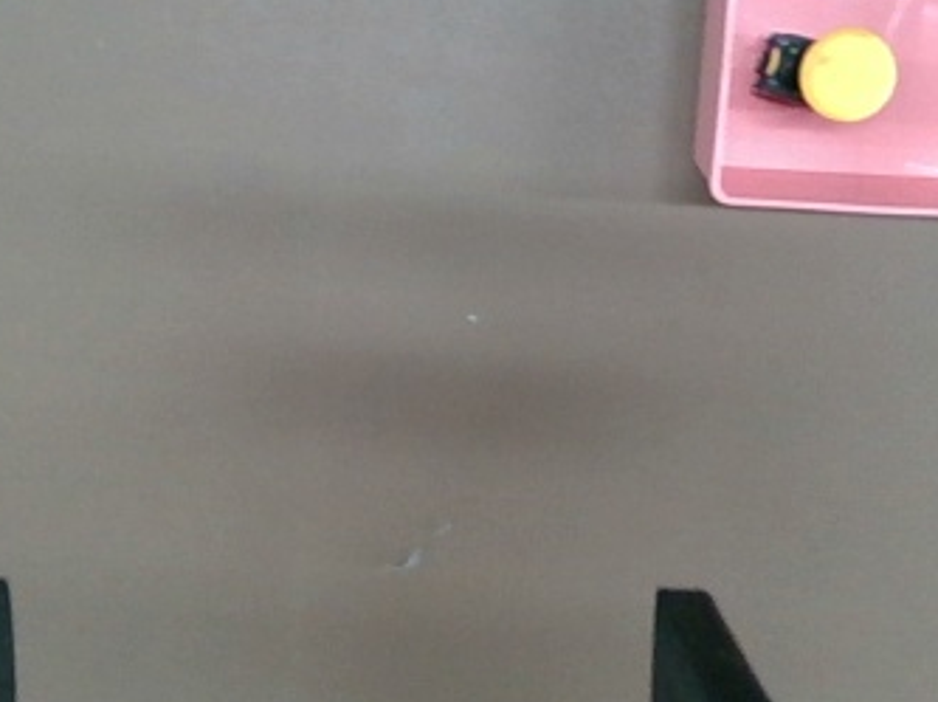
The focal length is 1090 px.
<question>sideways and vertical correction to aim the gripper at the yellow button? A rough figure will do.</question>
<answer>right: 19 centimetres, then up: 9 centimetres</answer>
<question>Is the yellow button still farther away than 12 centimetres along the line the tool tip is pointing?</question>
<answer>yes</answer>
